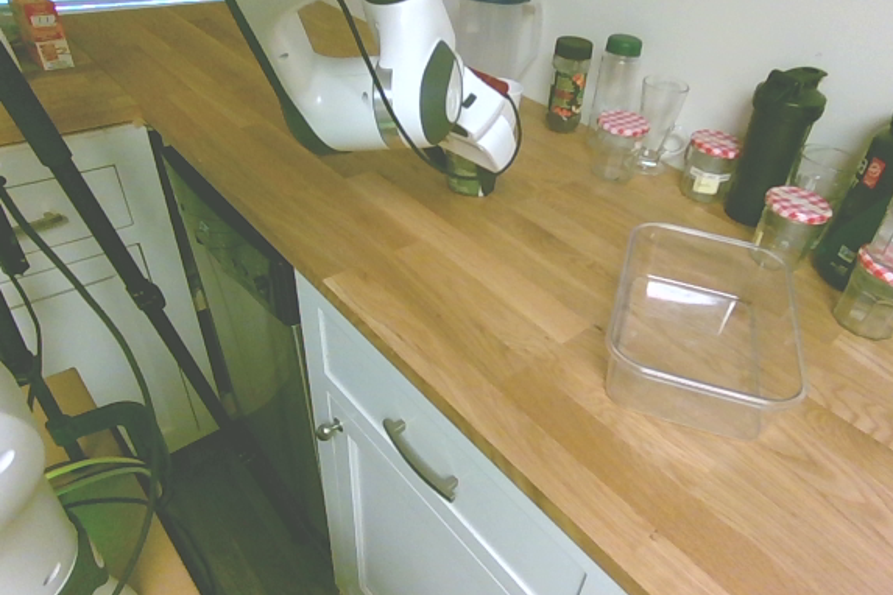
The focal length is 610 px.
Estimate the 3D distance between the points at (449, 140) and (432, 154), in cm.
9.6
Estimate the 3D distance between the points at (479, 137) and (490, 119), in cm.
2.5
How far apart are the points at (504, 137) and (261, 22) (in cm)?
31.6
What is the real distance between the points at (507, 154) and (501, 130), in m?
0.037
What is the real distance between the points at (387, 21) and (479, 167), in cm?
26.6
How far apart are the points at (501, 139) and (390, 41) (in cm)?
19.4
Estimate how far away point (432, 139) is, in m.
0.638
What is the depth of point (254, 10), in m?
0.498
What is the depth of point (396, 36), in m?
0.600
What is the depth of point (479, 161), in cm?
79.8
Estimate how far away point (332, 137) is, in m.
0.643
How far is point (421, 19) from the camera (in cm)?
60.7
